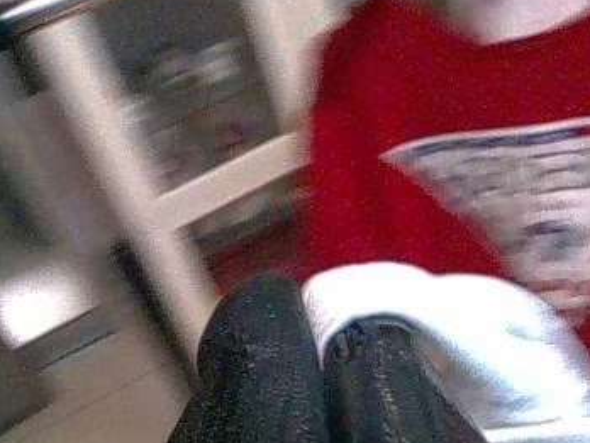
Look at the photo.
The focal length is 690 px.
Who's closer to the camera, the point at (168,228) or the point at (282,387)? Return JSON.
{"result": "point at (282,387)"}
Who's closer to the camera, the point at (563,272) or the point at (143,175)? Return JSON.
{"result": "point at (563,272)"}
Who's closer to the camera, the point at (365,316) or the point at (395,138)? Return JSON.
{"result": "point at (365,316)"}
how far is the point at (168,228) from the point at (282,387) in real life
Answer in centimeters. Return JSON.
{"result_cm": 105.0}
Is the point at (550,126) less than 40cm out from the lens? Return JSON.
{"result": false}
how far the point at (143,175) from the point at (550,126)
Answer in centimeters. Return JSON.
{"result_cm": 66.9}
The point at (395,138) and the point at (563,272): distance, in centimeters? Return JSON.
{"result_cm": 17.9}
